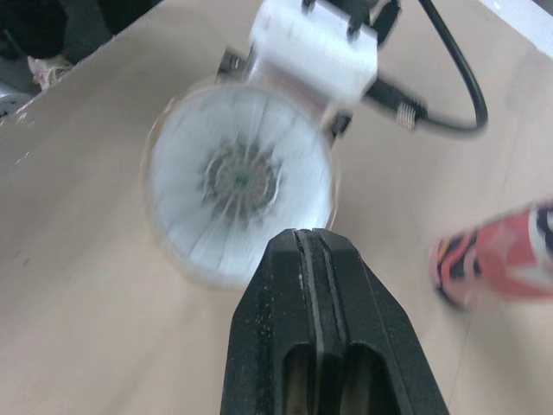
Q1. How far into the scene is the spot at pixel [494, 181], counting from the camera?
(A) 19 cm
(B) 35 cm
(C) 10 cm
A1. B

Q2. Would you say the spot at pixel [248, 239] sits under 7.6 cm away from the camera?
(A) Yes
(B) No
A2. B

Q3. Tell me how far into the scene the spot at pixel [427, 375] sits, measured from the camera.
(A) 19 cm
(B) 5 cm
(C) 10 cm
A3. B

Q4. Which sits further from the lens, the spot at pixel [379, 294] or the spot at pixel [397, 270]?
(A) the spot at pixel [397, 270]
(B) the spot at pixel [379, 294]
A4. A

Q5. Looking at this photo, what's the depth of the spot at pixel [289, 130]?
(A) 12 cm
(B) 6 cm
A5. A

